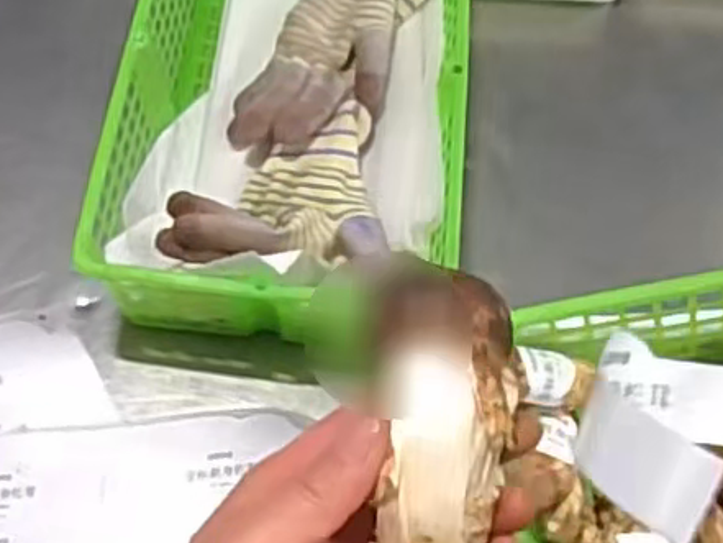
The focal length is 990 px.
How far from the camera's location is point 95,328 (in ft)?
2.101

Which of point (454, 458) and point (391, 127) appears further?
point (391, 127)

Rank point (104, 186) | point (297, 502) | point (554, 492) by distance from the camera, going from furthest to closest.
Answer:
point (104, 186)
point (554, 492)
point (297, 502)

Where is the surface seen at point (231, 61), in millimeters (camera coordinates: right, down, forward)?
(-94, -152, 704)

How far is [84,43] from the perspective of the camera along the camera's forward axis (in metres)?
0.791

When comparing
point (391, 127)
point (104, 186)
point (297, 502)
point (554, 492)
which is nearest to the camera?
point (297, 502)

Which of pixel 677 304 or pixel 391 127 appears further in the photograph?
pixel 391 127

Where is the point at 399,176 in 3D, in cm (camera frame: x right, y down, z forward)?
(2.3, -6.1, 63.0)

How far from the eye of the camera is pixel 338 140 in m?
0.642

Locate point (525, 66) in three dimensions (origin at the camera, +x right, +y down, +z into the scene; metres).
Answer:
(0.126, -0.160, 0.771)

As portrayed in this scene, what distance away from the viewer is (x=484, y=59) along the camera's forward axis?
2.510 feet

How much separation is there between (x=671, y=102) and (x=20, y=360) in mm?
505

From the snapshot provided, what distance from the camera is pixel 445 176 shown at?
23.42 inches

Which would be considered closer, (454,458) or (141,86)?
(454,458)

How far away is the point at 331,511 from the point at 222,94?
436 mm

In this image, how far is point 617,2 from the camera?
81.0 centimetres

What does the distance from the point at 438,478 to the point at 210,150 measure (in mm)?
397

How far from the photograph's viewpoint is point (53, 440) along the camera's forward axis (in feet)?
1.962

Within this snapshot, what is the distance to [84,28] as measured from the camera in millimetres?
796

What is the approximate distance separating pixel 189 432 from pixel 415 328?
30.3cm

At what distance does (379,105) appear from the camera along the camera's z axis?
664 millimetres

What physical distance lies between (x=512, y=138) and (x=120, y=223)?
0.990 ft

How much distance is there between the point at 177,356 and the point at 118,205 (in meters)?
0.106
